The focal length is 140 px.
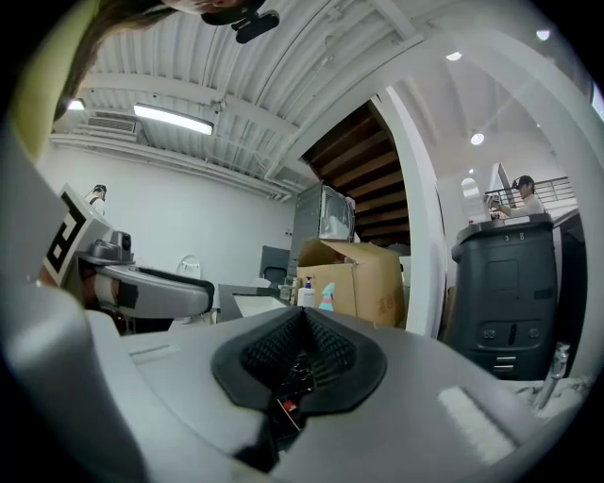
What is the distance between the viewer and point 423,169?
0.68 metres

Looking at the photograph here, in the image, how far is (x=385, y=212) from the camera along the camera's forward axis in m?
2.05

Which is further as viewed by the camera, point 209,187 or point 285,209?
point 285,209

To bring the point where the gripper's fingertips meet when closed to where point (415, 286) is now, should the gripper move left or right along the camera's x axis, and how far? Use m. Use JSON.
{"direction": "right", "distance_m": 0.524}

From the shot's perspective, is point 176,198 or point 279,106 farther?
point 176,198

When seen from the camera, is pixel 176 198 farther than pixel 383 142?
Yes

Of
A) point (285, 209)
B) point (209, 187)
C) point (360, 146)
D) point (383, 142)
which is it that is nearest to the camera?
point (383, 142)

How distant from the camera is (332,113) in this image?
1.20 metres

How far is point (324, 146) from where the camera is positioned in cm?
180.7

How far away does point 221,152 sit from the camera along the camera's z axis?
216.3cm

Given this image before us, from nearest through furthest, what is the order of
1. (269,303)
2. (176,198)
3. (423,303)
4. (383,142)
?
(423,303) → (269,303) → (383,142) → (176,198)

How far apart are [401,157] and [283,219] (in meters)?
2.78

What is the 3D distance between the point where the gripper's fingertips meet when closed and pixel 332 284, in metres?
0.43

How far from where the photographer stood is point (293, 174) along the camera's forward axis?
100.11 inches

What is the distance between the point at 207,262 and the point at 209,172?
5.353 ft

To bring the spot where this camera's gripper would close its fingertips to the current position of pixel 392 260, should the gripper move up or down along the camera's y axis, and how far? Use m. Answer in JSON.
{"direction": "down", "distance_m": 0.083}

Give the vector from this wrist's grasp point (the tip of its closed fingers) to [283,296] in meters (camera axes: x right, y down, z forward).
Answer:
(-0.138, 0.359, 0.854)

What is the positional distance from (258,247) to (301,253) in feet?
6.87

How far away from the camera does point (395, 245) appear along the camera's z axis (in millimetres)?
1288

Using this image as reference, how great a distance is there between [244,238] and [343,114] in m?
2.55

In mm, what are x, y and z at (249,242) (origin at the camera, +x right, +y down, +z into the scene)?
(-1091, 90, 2751)

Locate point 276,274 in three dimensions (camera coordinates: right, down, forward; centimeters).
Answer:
(-56.6, 71.8, 279.7)

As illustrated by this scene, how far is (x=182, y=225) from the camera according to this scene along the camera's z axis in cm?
208.5

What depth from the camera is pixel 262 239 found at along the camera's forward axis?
9.585 feet

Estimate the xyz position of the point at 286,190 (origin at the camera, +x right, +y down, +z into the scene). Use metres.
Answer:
(-0.366, -1.000, 2.849)

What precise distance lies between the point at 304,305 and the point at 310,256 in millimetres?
433

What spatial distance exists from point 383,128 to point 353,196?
1.05 metres
